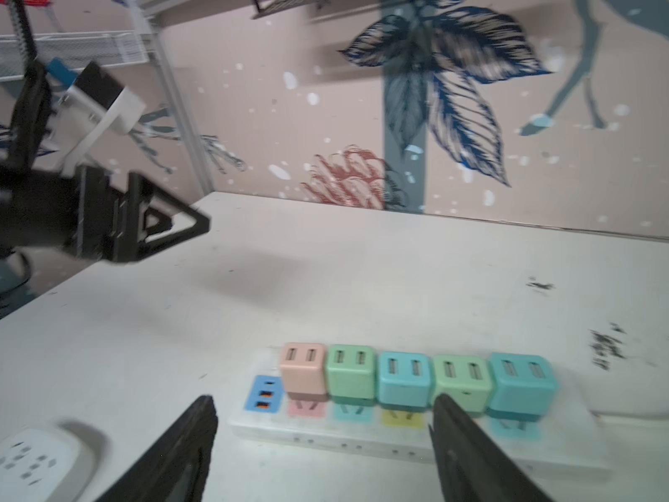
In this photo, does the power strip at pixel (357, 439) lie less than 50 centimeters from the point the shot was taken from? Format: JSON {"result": true}
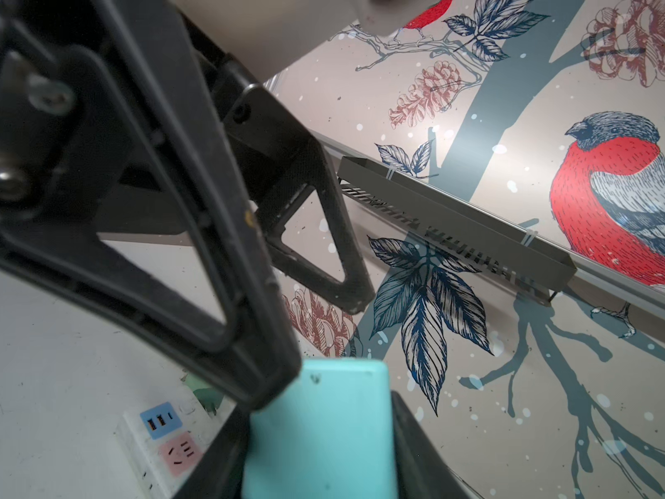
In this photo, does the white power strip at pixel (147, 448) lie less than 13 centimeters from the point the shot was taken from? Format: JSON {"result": false}
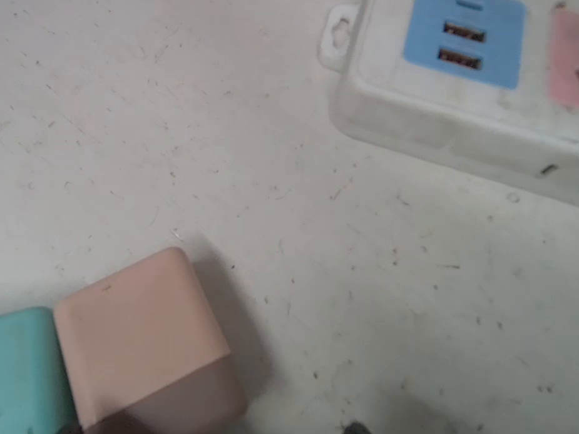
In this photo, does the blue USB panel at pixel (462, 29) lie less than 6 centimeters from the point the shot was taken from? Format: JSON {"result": false}
